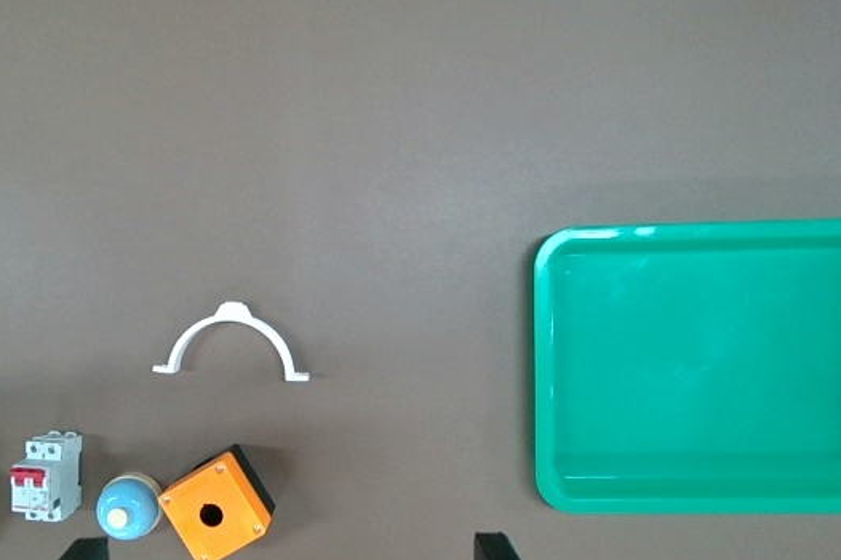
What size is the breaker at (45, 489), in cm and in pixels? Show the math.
True size ~ 8.1 cm
Endpoints: (45, 434), (45, 520)
Apparent size = 520 - 434 = 86 px
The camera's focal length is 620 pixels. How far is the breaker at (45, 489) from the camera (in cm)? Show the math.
Depth = focal length * true size / apparent size = 620 * 8.1 / 86 = 58.4 cm
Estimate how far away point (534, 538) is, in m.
0.604
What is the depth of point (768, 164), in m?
0.566
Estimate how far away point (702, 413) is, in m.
0.584
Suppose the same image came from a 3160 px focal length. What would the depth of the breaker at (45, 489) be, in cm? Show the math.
Depth = focal length * true size / apparent size = 3160 * 8.1 / 86 = 297.6 cm
